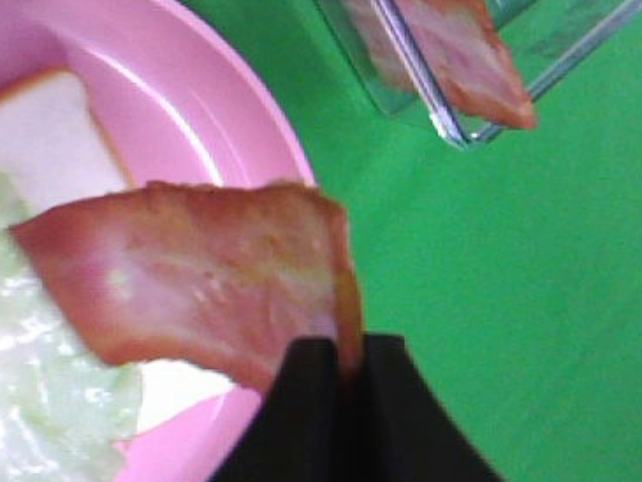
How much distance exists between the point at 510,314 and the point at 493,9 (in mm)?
119

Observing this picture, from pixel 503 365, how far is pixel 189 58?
0.183 meters

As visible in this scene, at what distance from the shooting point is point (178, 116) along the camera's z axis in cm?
25.0

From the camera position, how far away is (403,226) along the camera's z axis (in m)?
0.314

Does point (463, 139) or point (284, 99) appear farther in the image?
point (284, 99)

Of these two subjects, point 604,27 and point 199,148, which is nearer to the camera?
point 199,148

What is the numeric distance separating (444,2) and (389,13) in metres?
0.029

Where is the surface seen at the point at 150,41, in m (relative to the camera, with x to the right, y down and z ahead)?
(-0.046, -0.054, 0.234)

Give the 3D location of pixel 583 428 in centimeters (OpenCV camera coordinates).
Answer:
(11.1, 7.9, 37.4)

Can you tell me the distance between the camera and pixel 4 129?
0.222 metres

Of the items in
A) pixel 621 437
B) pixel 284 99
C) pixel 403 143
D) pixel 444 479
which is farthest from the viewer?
pixel 621 437

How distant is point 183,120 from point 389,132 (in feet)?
0.275

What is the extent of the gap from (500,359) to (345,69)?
0.133 meters

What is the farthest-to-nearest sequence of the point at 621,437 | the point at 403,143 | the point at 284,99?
the point at 621,437 → the point at 403,143 → the point at 284,99

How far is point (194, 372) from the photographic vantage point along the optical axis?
0.255 metres

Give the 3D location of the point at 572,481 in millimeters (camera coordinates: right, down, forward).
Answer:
(106, 101, 375)

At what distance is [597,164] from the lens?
35.5 cm

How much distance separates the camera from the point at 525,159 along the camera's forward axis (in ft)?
1.103

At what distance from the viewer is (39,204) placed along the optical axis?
223mm

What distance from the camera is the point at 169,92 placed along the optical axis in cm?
24.5

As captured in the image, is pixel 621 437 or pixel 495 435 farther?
pixel 621 437

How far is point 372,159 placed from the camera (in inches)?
11.92

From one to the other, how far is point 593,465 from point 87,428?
0.233m
